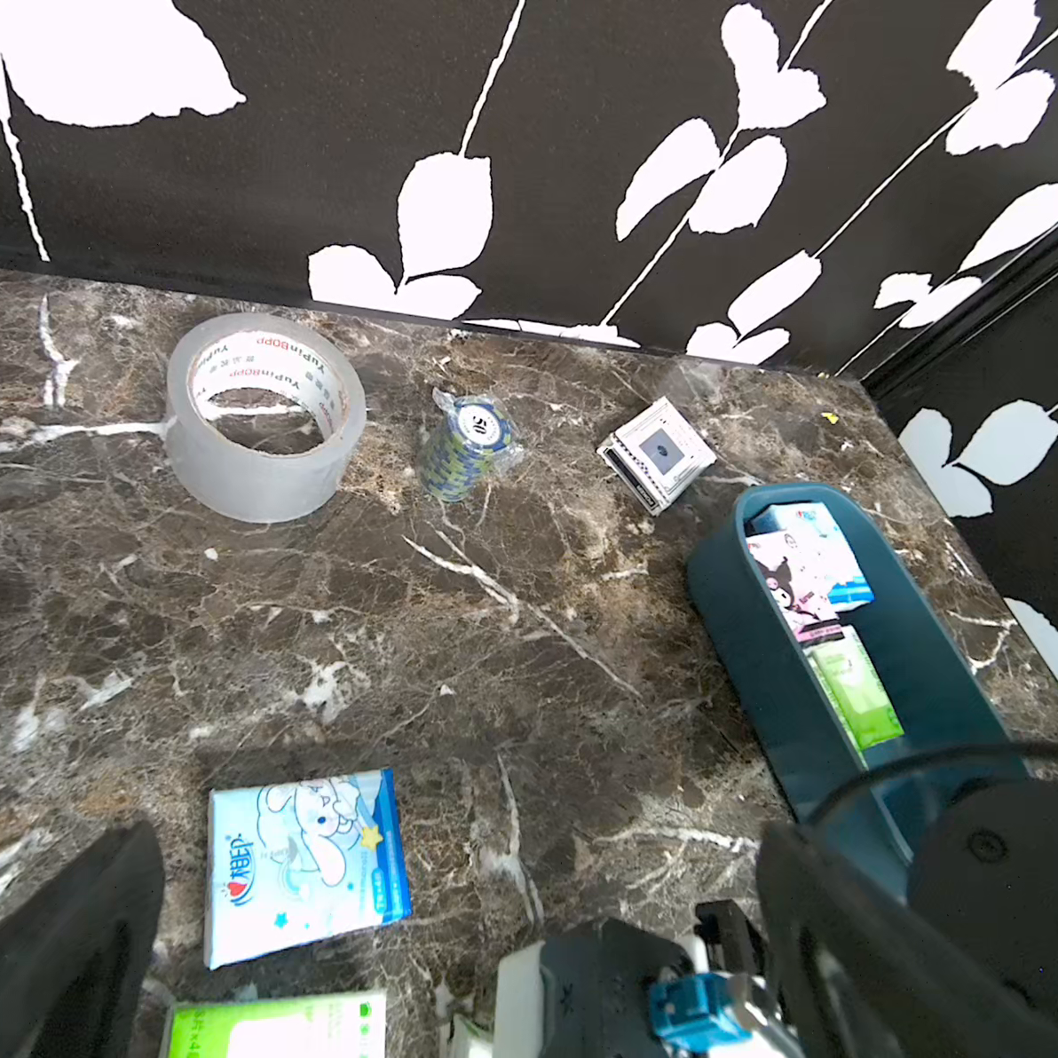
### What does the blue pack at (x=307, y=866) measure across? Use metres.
About 0.073 metres.

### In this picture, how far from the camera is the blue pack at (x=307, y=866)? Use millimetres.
About 226 millimetres.

